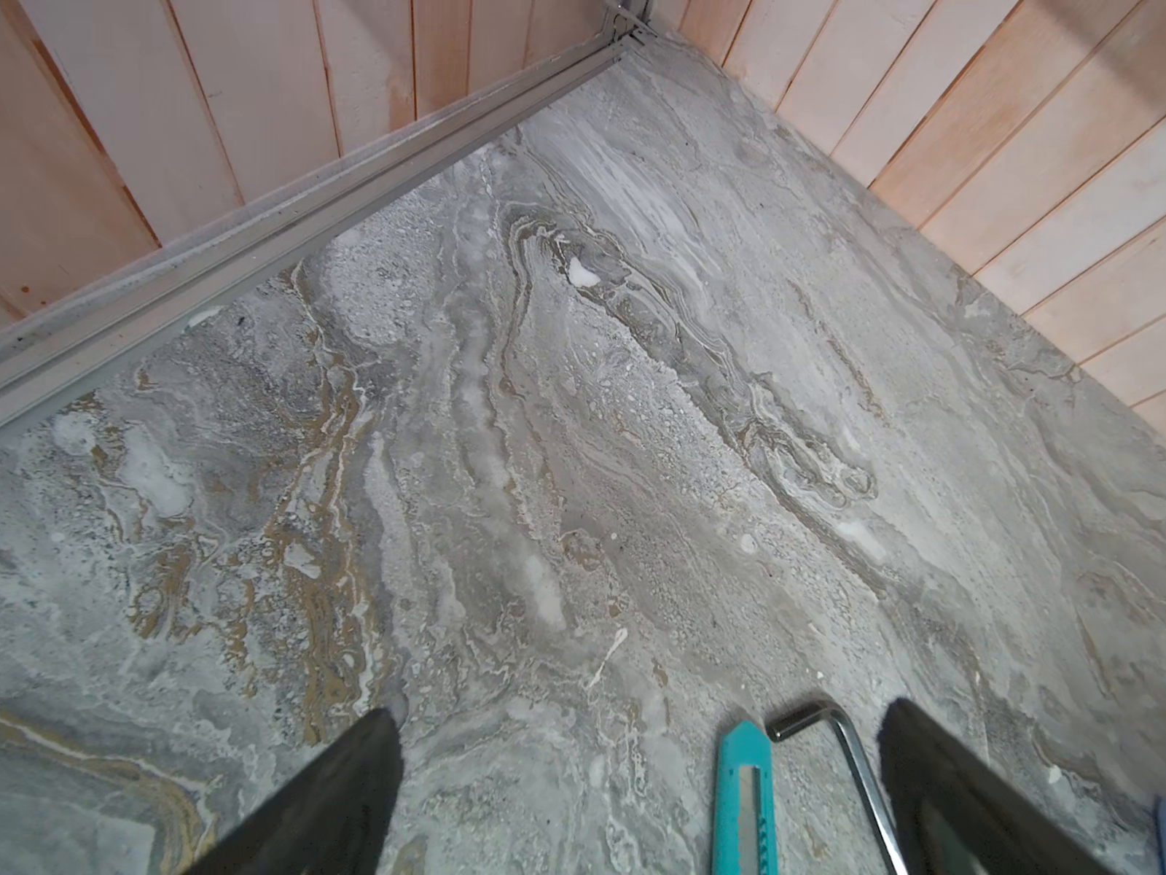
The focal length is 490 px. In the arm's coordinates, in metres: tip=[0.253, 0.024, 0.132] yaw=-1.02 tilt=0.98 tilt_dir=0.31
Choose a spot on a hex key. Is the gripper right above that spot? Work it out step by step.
Hex key: pixel (820, 709)
Where the gripper would land: (530, 728)
Offset right in the image ≈ 0.141 m
Offset up in the image ≈ 0.006 m
Image right, in the arm's axes = (cos(yaw), sin(yaw)) = (cos(-1.02), sin(-1.02)) = (0.523, -0.852)
Image up, in the arm's axes = (-sin(yaw), cos(yaw)) = (0.852, 0.523)
Move = offset right × image right + offset up × image up = 0.141 × (0.523, -0.852) + 0.006 × (0.852, 0.523) = (0.079, -0.117) m
Target = tip + move = (0.253, 0.024) + (0.079, -0.117) = (0.332, -0.093) m
Distance to move = √(0.079² + (-0.117)²) = 0.141 m
Lined up (within 0.02 m)? 0.141 ≥ 0.02, so no
